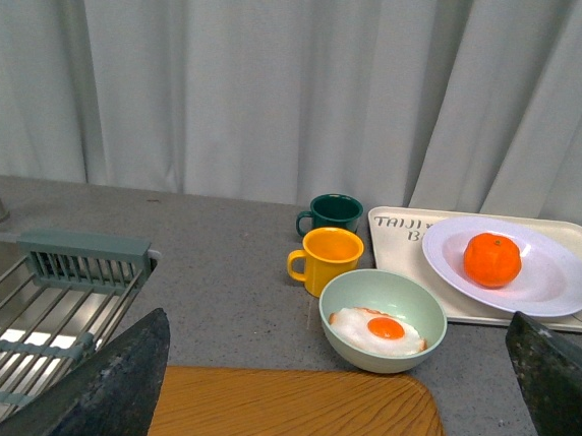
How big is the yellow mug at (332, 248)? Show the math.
Actual size ≈ 8.8 cm
Opposite edges: (303, 282), (348, 231)
Apparent size = √((348 - 303)² + (282 - 231)²) = 68 px
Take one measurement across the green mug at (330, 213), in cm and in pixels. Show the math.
Actual size ≈ 9.4 cm
Opposite edges: (297, 216), (362, 211)
Apparent size = √((362 - 297)² + (216 - 211)²) = 65 px
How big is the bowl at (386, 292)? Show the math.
Actual size ≈ 12.9 cm
Opposite edges: (323, 321), (446, 321)
Apparent size = 446 - 323 = 123 px
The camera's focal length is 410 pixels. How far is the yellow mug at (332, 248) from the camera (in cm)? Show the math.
Depth = focal length × actual size / apparent size = 410 × 8.8 / 68 = 53.1 cm
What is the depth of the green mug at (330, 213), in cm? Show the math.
Depth = focal length × actual size / apparent size = 410 × 9.4 / 65 = 59.3 cm
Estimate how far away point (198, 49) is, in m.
0.598
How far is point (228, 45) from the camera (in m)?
0.591
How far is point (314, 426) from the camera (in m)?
0.357
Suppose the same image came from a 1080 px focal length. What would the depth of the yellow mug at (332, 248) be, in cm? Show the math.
Depth = focal length × actual size / apparent size = 1080 × 8.8 / 68 = 139.8 cm
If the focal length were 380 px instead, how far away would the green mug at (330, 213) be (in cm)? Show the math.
Depth = focal length × actual size / apparent size = 380 × 9.4 / 65 = 55.0 cm
